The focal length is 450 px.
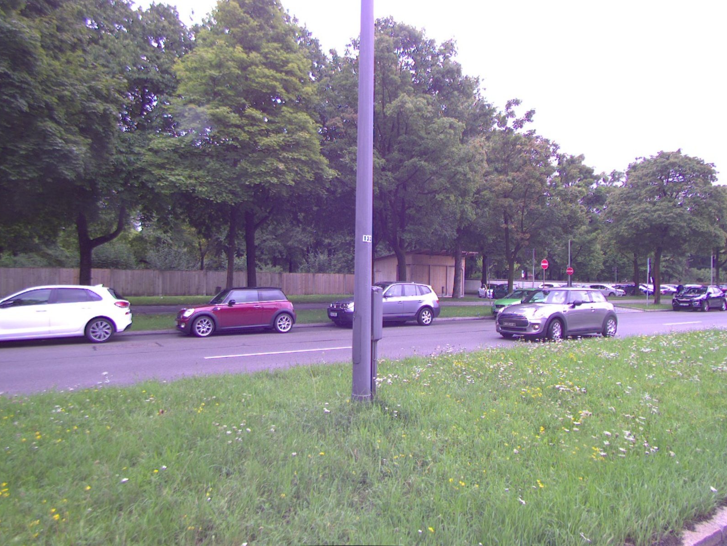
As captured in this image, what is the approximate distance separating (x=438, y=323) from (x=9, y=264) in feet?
87.9

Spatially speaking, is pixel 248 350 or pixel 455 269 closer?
pixel 248 350

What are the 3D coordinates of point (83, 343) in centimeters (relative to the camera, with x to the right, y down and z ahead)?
(-683, 166, 1075)

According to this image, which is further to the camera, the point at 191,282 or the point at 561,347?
the point at 191,282

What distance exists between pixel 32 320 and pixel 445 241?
25.2 m

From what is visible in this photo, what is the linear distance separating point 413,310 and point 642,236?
24698mm

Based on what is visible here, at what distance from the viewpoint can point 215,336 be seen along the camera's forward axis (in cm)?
1184

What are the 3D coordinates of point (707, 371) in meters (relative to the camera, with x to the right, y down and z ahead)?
(4.63, 1.27, 6.13)

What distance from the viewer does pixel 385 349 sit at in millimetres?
9593

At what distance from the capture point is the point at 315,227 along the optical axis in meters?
30.1

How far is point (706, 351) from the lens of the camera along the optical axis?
8.12 m

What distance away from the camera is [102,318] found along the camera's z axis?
11.5 m

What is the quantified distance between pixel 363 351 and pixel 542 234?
66.2 ft

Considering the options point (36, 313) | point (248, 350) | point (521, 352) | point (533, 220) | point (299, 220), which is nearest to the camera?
point (521, 352)

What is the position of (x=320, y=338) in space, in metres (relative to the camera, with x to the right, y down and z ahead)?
(-1.14, 1.64, 11.65)

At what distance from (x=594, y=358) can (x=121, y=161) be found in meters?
16.7

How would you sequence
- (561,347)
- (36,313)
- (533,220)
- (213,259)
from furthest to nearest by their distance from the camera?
(213,259)
(533,220)
(36,313)
(561,347)

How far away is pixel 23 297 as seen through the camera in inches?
421

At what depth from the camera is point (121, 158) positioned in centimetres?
1661

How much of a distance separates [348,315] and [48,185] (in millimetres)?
16483

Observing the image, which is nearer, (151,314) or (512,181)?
(151,314)

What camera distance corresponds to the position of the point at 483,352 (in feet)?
23.7

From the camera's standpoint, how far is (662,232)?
35.1 meters
